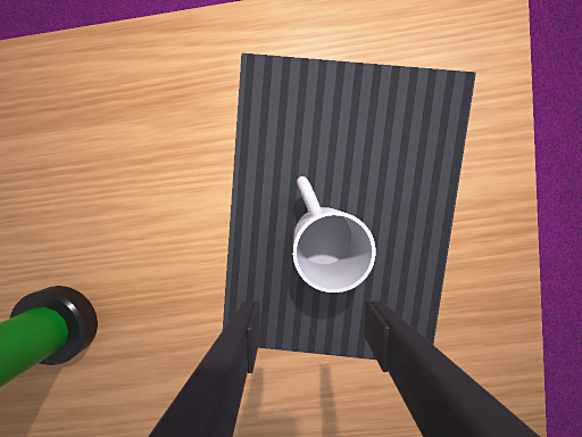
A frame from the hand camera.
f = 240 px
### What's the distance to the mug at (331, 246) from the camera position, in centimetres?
27 cm

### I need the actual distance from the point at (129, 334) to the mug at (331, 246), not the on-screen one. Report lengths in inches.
11 in

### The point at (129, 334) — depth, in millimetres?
294 mm

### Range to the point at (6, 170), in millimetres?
280 mm

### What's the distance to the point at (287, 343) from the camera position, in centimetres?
29 cm

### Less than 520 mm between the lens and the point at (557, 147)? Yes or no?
no

